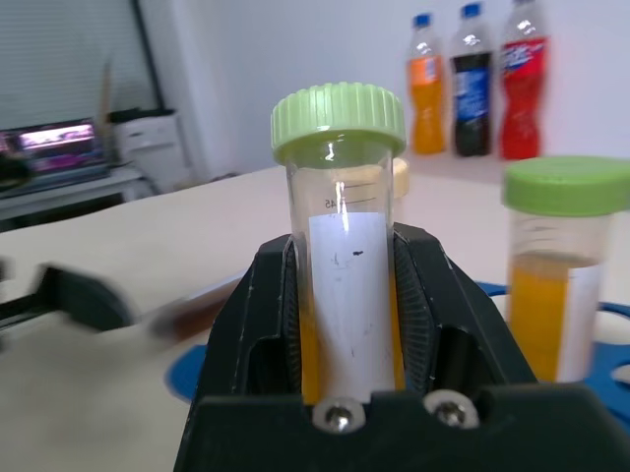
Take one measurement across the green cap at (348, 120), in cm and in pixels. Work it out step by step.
Actual span: about 3.0 cm
Edge pixels: (271, 126), (403, 116)
Span in pixels = sqrt((403 - 271)^2 + (126 - 116)^2) = 132 px
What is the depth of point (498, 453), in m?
0.048
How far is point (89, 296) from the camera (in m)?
0.196
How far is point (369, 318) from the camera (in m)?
0.085
